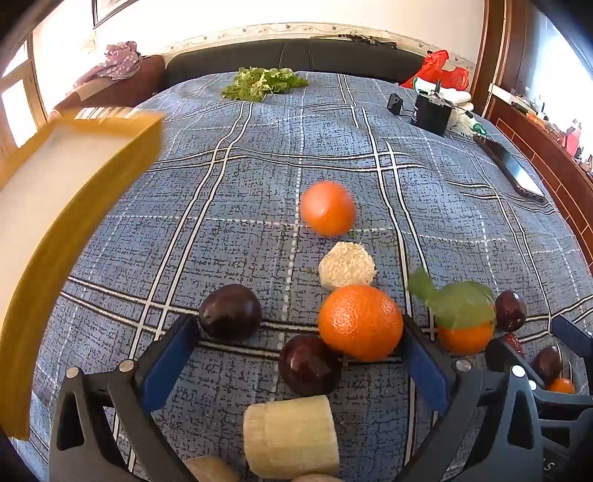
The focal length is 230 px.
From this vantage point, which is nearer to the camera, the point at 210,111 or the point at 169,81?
the point at 210,111

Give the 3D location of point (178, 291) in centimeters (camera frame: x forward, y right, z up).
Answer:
(12.1, -6.9, -2.5)

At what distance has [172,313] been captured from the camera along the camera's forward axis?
0.113 meters

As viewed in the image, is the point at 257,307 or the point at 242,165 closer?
the point at 257,307

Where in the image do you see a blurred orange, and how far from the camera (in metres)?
(328, 208), 0.129 metres

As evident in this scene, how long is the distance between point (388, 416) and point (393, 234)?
113mm

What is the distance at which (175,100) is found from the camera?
1.134 ft

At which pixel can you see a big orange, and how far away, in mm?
(360,322), 80 mm

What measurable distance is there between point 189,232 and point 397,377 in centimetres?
15.6

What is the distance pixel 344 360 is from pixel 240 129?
0.251 metres

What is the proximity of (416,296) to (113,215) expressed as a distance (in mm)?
248

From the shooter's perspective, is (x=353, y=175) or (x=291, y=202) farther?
(x=353, y=175)

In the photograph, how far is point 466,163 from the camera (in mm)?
204

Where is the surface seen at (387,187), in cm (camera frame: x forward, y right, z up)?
(17.6, 7.8, 5.2)

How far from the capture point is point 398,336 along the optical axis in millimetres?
83

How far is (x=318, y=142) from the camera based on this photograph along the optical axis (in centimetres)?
21.1

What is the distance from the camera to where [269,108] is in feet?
0.813

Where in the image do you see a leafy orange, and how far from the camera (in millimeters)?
(465, 336), 83 millimeters

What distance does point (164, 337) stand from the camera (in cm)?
8.2

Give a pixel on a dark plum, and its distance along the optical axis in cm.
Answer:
(310,365), 8.0 cm

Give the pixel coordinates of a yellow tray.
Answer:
[93, 200]

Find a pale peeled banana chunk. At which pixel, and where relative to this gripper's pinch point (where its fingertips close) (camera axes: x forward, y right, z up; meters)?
[293, 436], offset (-0.075, 0.000, -0.025)

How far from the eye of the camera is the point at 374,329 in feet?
0.262
